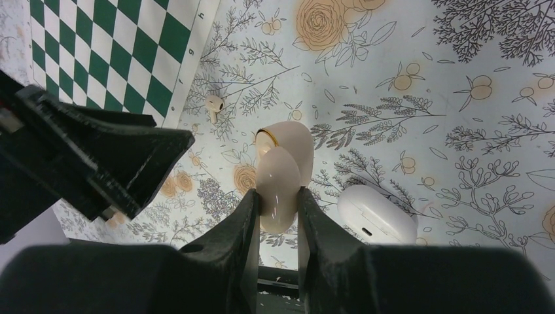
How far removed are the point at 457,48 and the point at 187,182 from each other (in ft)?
1.02

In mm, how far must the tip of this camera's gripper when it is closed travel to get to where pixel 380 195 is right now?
112

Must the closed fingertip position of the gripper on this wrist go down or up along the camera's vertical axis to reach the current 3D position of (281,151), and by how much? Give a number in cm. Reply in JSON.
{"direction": "up", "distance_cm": 2.3}

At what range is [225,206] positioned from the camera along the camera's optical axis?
1.114 feet

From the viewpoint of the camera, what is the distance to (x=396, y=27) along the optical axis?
0.19 m

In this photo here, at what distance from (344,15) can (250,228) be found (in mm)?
174

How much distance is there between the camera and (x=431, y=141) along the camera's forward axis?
0.20 metres

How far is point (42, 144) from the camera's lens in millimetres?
161

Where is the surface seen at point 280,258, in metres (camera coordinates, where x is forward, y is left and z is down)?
(0.321, 0.000, 0.111)

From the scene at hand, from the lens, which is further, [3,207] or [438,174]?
[438,174]

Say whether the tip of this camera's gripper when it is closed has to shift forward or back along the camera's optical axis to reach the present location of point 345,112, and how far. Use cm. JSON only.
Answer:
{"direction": "forward", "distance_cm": 7.8}

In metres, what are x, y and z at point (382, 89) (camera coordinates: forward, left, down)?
(0.208, -0.075, -0.052)

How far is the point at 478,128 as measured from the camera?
0.19 meters

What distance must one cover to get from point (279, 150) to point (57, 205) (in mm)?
716

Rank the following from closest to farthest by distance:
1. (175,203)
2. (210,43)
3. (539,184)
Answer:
(539,184) → (210,43) → (175,203)

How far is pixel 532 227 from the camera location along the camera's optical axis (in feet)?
0.62

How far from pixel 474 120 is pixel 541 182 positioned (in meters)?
0.06

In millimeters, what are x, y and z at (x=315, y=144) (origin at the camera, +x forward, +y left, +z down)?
(251, -31, -14)

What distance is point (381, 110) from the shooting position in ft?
0.70

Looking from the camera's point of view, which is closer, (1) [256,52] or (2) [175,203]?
(1) [256,52]

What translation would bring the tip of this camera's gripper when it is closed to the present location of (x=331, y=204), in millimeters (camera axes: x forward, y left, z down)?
(114, -48, 23)

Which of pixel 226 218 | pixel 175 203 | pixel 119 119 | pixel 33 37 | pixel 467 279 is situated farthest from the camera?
pixel 33 37

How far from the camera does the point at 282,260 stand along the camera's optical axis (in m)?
0.32

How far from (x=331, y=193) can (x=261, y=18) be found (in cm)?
16.4

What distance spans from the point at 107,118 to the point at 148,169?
0.224ft

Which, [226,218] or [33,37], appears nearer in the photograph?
[226,218]

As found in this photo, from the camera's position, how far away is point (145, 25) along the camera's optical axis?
0.31m
